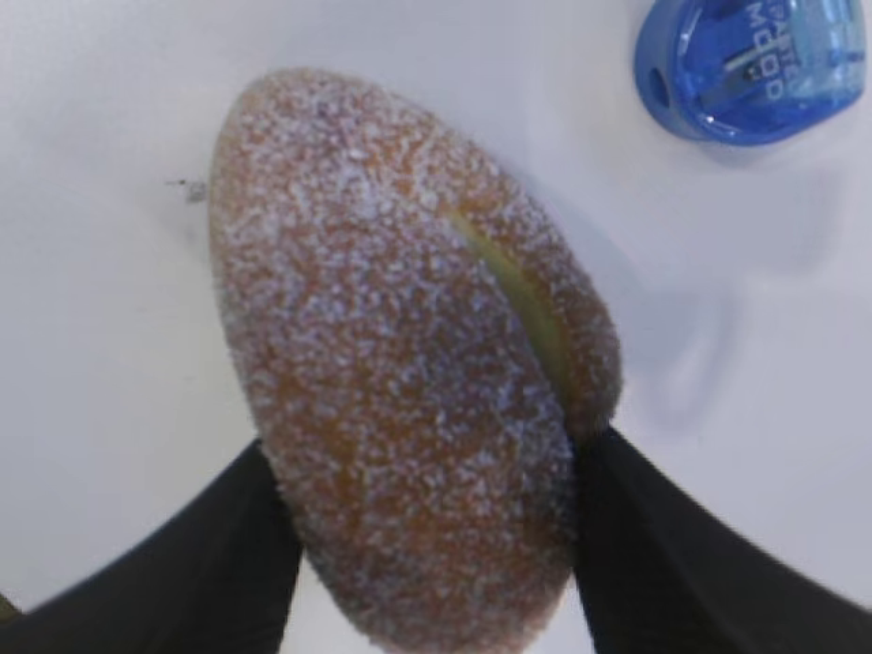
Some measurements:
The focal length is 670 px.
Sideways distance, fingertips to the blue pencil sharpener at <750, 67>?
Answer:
62 millimeters to the right
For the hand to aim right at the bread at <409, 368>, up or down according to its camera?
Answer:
up
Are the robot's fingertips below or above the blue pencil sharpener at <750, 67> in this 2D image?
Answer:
below
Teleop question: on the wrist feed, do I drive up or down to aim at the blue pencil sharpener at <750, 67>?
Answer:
up
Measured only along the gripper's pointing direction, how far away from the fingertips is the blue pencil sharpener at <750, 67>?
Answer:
34 millimeters
